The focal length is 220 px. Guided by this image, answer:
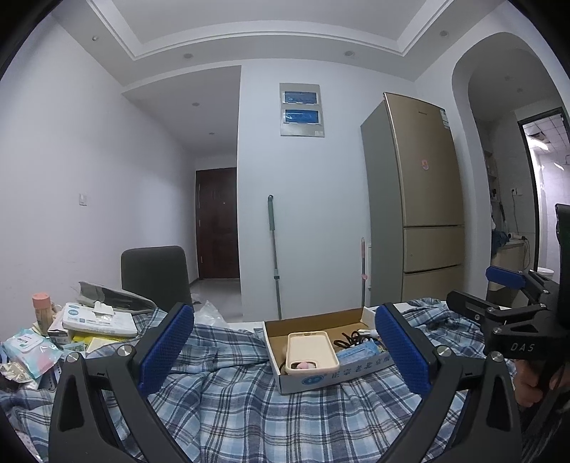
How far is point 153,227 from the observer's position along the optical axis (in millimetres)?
2415

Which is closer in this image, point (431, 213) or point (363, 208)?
point (431, 213)

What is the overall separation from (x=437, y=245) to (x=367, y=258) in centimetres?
57.4

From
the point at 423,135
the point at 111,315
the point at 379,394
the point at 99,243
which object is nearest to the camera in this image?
the point at 379,394

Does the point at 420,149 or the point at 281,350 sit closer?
the point at 281,350

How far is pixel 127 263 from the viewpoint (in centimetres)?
83.0

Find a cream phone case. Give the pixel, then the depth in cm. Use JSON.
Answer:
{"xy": [311, 351], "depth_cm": 31.8}

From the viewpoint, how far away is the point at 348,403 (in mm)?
225

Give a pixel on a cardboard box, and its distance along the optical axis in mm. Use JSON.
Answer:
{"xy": [321, 378], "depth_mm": 265}

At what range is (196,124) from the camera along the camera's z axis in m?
2.610

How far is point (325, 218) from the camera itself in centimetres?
151.9

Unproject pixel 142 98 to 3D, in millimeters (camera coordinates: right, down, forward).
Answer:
(-1527, -1524, 1599)

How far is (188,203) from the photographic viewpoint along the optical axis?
3693 mm

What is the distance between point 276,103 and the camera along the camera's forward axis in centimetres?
145.9

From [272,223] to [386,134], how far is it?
949 mm

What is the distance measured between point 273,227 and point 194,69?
1.628 metres

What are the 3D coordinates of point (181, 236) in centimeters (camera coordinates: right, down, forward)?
(-170.8, -6.5, 336.0)

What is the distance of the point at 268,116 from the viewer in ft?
4.799

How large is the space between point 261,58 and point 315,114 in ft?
2.507

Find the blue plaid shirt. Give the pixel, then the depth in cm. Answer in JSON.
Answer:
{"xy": [249, 402], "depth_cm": 22.1}
